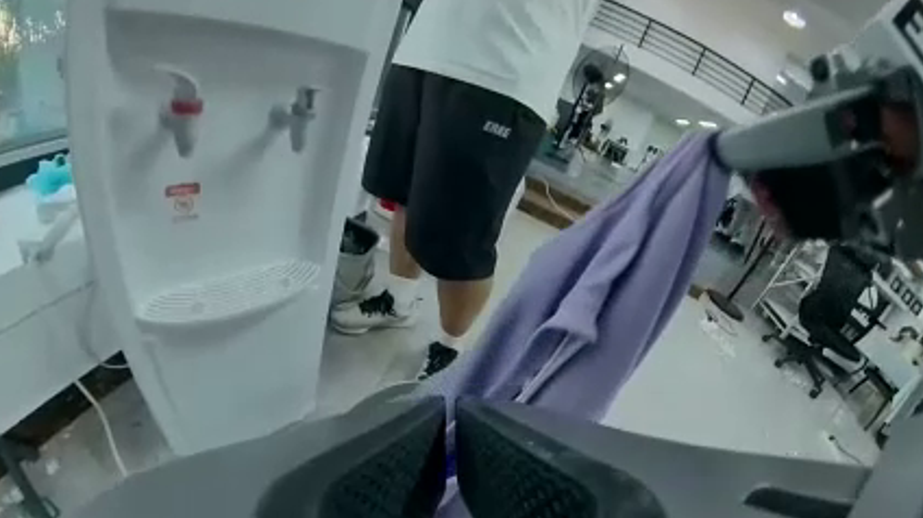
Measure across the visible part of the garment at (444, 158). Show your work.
Physical size ≈ 32.8 cm
Edge pixels: (411, 252), (471, 86)
Apparent size = √((471 - 411)² + (252 - 86)²) = 177 px
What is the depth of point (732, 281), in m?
2.507
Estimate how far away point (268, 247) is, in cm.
39.4
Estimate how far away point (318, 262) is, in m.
0.449
